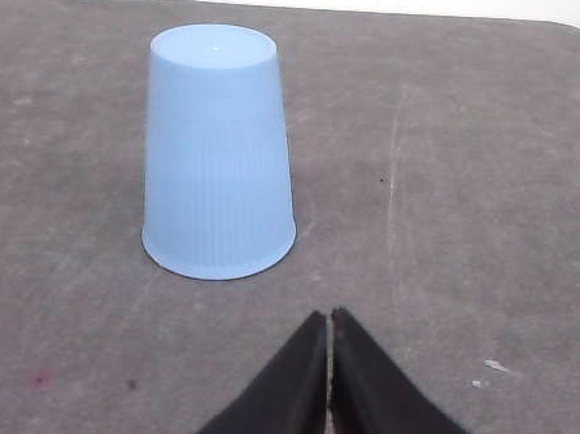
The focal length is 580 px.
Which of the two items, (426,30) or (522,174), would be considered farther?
(426,30)

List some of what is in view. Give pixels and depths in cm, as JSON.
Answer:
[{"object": "inverted cup", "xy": [217, 157], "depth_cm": 26.8}]

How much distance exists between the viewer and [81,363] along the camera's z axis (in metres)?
0.257

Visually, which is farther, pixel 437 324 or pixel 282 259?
pixel 282 259

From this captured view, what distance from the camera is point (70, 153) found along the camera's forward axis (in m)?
0.393

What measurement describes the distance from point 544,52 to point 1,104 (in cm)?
52.1

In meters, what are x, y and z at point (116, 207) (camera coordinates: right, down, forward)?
(-0.100, -0.006, 0.348)

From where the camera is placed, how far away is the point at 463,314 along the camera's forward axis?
288 millimetres

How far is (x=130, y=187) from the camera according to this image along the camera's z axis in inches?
14.39

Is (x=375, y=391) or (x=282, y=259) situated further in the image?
(x=282, y=259)

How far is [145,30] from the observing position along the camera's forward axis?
595 millimetres

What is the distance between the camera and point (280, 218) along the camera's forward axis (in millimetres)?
308

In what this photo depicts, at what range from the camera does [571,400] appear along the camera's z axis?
0.817ft

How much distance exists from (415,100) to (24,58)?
33.9cm

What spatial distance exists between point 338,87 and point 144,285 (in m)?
0.279

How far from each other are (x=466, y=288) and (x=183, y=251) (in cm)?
14.6

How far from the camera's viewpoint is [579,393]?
25.2 centimetres

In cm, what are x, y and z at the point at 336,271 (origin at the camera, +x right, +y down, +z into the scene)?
(2.5, 2.9, 31.1)
